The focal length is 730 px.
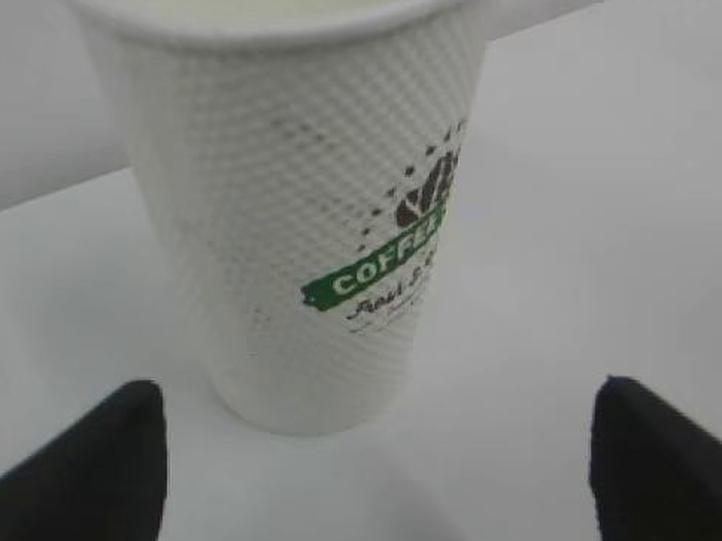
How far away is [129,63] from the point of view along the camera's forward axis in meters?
0.114

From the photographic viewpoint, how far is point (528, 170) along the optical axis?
0.939 feet

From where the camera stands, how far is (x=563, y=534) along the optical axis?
172 millimetres

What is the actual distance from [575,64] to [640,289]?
6.40 inches

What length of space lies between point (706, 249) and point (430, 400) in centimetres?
11.8

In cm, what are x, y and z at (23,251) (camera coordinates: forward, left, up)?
(24.6, 11.2, 0.7)

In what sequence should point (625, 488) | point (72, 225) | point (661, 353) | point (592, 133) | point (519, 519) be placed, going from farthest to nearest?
point (592, 133)
point (72, 225)
point (661, 353)
point (519, 519)
point (625, 488)

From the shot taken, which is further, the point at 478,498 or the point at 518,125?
the point at 518,125

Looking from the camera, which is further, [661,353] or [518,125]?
[518,125]

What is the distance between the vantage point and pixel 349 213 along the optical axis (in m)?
0.136

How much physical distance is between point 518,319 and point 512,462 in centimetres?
5.1

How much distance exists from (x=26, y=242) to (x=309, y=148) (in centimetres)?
16.6

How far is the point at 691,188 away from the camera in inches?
10.93

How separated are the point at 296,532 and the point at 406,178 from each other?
0.288 ft

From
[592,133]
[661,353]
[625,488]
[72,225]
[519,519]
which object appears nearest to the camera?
[625,488]

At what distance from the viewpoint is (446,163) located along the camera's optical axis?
0.150 metres

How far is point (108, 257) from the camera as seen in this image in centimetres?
24.4

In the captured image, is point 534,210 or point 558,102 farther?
point 558,102

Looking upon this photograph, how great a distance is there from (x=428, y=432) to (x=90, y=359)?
98 mm

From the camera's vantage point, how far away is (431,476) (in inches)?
7.22

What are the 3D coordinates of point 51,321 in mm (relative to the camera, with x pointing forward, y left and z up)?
(222, 93, -15)

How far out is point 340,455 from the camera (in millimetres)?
188

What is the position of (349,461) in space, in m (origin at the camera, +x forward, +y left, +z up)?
(0.186, 0.003, -0.048)
